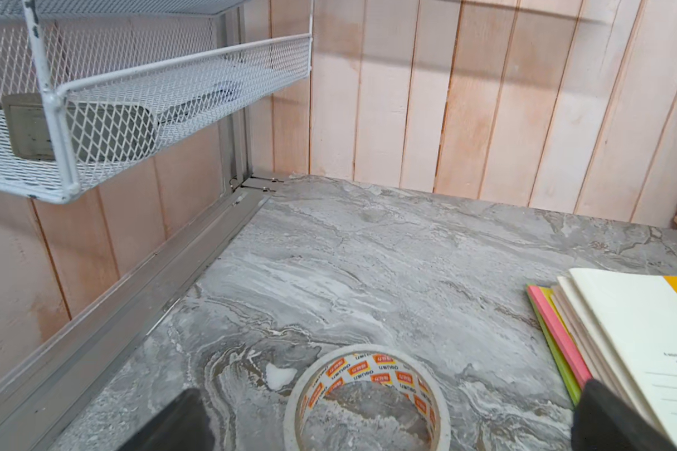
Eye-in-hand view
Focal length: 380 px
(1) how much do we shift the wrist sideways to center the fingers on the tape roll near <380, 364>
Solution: 0.7 centimetres to the left
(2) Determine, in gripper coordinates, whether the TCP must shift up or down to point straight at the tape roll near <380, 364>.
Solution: Down
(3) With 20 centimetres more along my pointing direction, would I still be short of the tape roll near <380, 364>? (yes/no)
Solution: No
